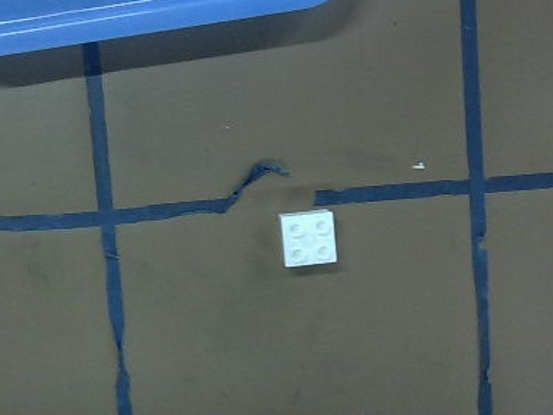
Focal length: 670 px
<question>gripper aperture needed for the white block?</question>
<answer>approx. 3.2 centimetres</answer>
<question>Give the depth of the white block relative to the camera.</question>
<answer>approx. 41.6 centimetres</answer>
